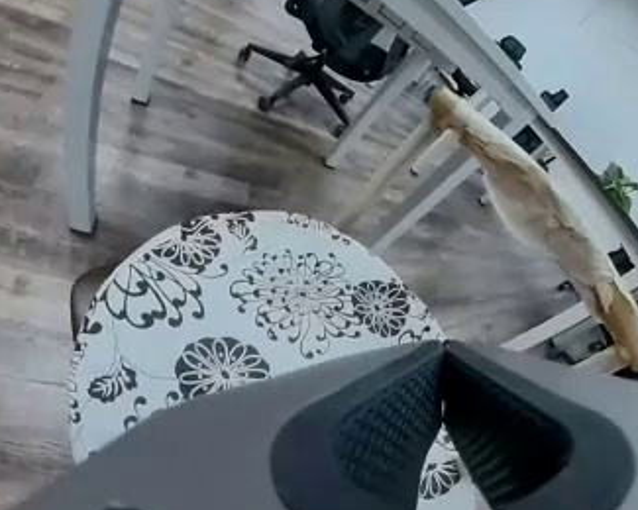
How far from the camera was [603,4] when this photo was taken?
5.594 feet

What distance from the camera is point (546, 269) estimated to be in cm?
194.5

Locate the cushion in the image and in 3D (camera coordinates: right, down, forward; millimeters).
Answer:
[238, 297], at (-83, 43, 328)

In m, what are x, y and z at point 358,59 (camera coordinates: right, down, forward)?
(0.108, -0.770, 1.047)

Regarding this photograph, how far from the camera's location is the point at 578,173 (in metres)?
0.756

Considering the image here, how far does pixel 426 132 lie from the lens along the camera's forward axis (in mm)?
324

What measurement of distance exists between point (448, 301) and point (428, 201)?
24.81 inches

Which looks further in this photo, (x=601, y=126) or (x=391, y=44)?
(x=601, y=126)

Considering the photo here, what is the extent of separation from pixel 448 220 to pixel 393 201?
40.1 cm

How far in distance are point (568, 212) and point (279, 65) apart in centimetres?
168.6

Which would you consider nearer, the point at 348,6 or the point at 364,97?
the point at 348,6

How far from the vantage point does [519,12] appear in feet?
9.049

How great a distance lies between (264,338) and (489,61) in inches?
20.85

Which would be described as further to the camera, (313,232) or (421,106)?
(421,106)

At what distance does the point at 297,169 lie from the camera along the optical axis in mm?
1180

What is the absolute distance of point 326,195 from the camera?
1.190 m

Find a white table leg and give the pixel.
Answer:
[101,20]

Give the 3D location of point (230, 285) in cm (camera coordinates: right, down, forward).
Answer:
(-9.1, 3.2, 32.8)

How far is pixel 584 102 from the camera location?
2.144 meters
